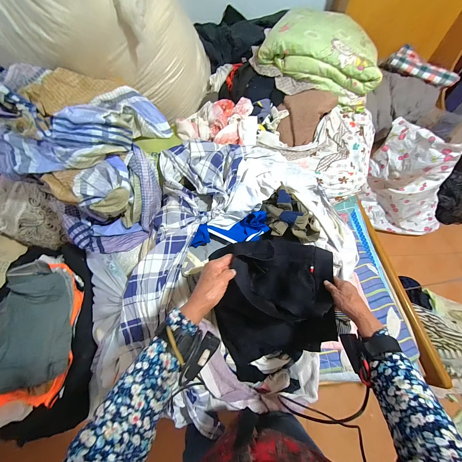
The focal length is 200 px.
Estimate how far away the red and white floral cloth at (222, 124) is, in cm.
84.1
